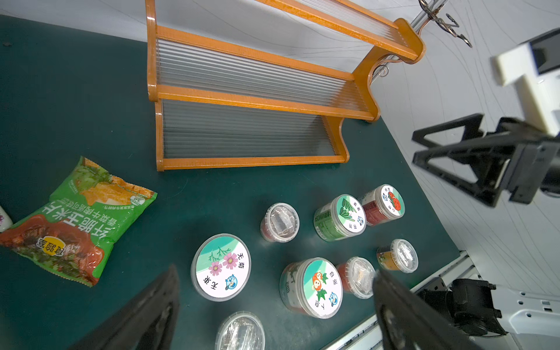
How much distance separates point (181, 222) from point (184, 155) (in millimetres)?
128

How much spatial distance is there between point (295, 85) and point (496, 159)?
13.22 inches

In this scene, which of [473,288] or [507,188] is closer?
[507,188]

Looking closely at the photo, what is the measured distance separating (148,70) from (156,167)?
160 mm

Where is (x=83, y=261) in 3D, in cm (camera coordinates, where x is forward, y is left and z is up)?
(26.2, 25.8, -11.6)

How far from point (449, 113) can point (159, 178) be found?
893 mm

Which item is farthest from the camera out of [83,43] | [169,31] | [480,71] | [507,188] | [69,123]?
[480,71]

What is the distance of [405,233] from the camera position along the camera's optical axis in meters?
0.586

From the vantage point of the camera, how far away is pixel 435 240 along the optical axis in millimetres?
626

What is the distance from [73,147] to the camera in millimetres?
343

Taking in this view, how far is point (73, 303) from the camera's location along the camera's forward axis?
267 mm

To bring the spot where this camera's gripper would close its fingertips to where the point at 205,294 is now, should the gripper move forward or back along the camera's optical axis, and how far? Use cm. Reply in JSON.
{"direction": "forward", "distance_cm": 16.4}

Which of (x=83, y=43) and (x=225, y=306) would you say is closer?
(x=225, y=306)

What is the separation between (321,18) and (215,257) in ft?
1.172

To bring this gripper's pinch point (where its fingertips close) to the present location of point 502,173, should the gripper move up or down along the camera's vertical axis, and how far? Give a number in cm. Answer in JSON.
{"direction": "up", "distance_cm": 4.5}

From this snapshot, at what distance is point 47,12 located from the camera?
0.423 m

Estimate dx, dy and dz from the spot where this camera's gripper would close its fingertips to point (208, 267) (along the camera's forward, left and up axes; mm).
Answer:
(176, 95, -77)

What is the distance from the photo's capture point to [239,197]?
427 mm

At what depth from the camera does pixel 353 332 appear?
1.320 ft

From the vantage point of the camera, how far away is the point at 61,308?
26.1 centimetres

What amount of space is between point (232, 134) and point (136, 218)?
255mm

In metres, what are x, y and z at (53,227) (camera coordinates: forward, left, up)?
(0.259, 0.295, -0.072)

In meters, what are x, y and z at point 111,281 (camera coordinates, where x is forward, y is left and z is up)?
(0.291, 0.245, -0.156)

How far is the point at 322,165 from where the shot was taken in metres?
0.568

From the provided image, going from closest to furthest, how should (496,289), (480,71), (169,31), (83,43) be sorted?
1. (169,31)
2. (496,289)
3. (83,43)
4. (480,71)

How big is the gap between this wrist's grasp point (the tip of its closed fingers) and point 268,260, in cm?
32.5

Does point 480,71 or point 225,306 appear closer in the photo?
point 225,306
